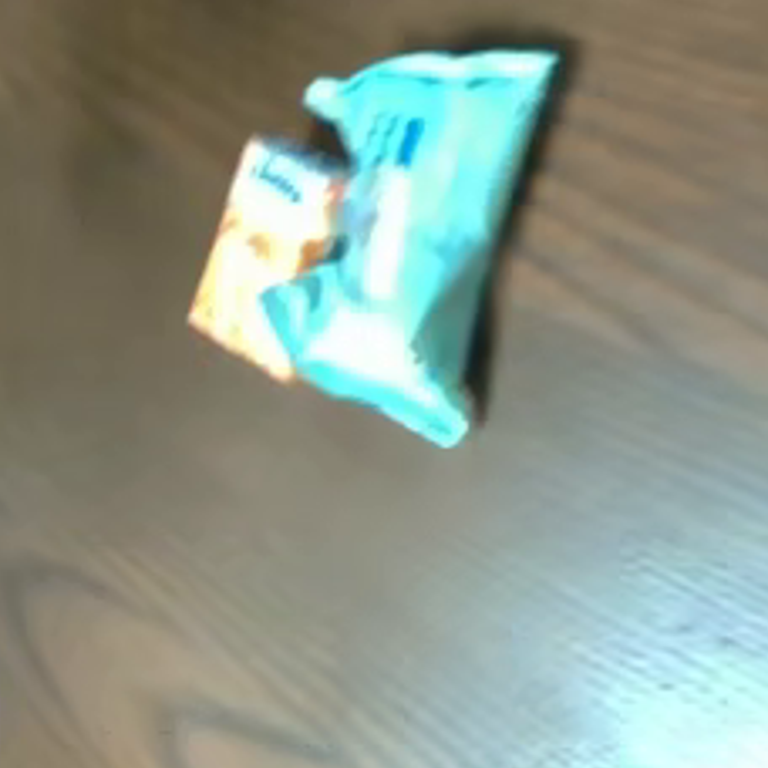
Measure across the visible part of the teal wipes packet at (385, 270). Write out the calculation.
Physical size: about 11.3 cm
Endpoints: (355, 400), (436, 56)
Size in the image = sqrt((436 - 355)^2 + (400 - 56)^2) = 353 px
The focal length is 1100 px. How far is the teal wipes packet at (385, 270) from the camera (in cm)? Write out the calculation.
Distance = focal length * physical size / size in the image = 1100 * 11.3 / 353 = 35.2 cm
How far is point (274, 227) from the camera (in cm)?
37.4
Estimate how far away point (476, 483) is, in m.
0.367
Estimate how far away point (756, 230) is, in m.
0.317
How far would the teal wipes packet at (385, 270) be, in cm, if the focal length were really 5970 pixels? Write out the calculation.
Distance = focal length * physical size / size in the image = 5970 * 11.3 / 353 = 191.1 cm
